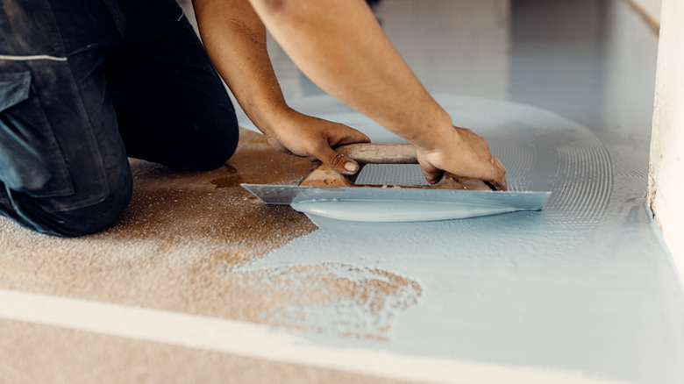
Operator: Can you tell if the point at (292, 30) is closer to the camera than the point at (89, 124)?
A) No
B) Yes
Robot: B
Operator: Length of the straight line joining the metal trowel blade near (399, 195) and the point at (89, 124)?
A) 79.7 cm
B) 42.4 cm
Robot: B
Operator: Distance from camera to the metal trowel blade near (399, 195) minus distance to the point at (625, 307): what is it?
A) 31.5 cm
B) 20.1 cm
Robot: B
Operator: Please tell me the depth of the point at (374, 291) as seen from the camera.
A) 150.0 cm
B) 28.8 cm
C) 49.9 cm
D) 86.5 cm
Robot: D
Operator: Length of the straight line joining the point at (625, 307) and the point at (292, 30)?
A) 23.2 cm
B) 46.4 cm
Robot: B
